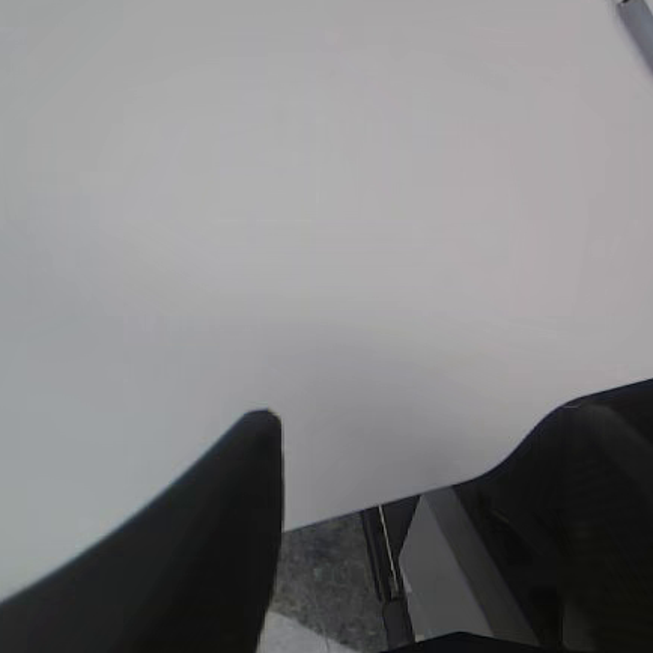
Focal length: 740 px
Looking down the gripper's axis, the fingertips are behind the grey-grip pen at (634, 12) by 28.0 centimetres.
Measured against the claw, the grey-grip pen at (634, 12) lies right.
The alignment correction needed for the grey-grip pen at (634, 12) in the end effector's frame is 10.2 centimetres to the right and 5.9 centimetres up.
